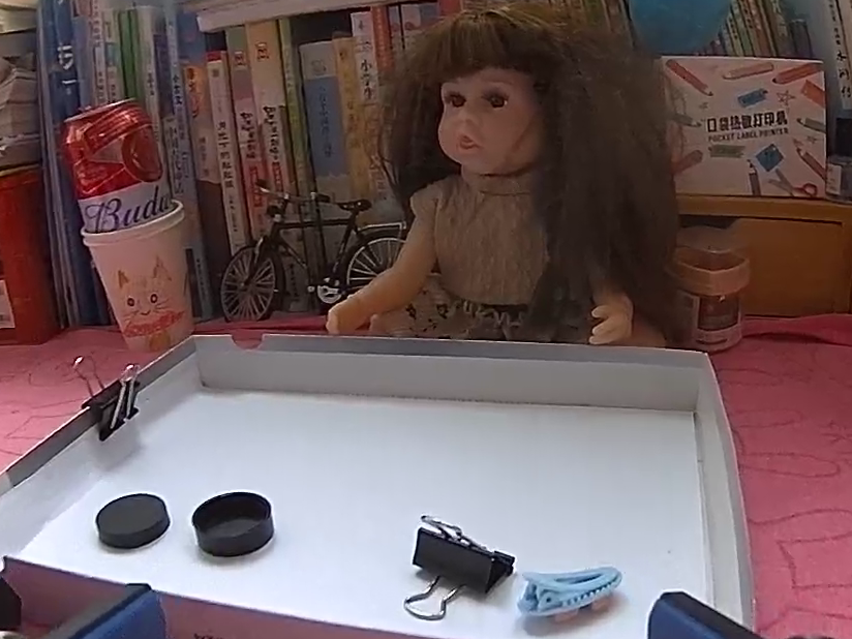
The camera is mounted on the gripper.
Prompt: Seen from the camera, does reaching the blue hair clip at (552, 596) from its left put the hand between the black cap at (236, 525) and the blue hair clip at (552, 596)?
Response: yes

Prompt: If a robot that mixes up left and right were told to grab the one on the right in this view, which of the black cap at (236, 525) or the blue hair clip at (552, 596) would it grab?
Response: the black cap

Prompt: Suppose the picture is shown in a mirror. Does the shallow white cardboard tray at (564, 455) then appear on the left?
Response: yes

